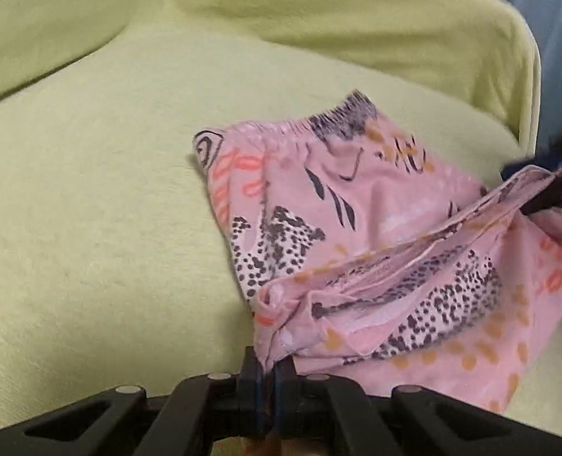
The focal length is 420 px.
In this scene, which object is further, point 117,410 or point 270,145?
point 270,145

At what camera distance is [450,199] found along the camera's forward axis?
28.3 centimetres

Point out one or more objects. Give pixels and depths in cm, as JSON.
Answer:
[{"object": "green sofa seat", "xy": [24, 258], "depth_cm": 18.8}, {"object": "pink garment", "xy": [367, 235], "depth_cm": 24.2}]

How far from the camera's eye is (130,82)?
1.255 feet

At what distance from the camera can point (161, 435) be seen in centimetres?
7.0

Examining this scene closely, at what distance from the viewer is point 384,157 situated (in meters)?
0.298

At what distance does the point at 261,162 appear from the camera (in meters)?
0.267

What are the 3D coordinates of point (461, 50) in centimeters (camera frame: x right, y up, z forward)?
(26.5, 26.8, 55.0)

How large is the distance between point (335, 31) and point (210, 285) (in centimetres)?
51.7

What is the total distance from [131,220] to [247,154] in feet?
0.281

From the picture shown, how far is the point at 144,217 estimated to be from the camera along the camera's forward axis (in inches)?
8.99

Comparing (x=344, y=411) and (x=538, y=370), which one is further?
(x=538, y=370)

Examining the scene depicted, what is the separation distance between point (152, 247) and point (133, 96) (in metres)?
0.205

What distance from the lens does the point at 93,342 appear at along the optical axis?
0.160 m

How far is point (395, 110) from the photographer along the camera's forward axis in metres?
0.446

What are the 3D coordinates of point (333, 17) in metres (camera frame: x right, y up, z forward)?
(0.078, 0.315, 0.572)

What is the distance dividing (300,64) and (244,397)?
48.9cm

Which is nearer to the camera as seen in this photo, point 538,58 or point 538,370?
point 538,370
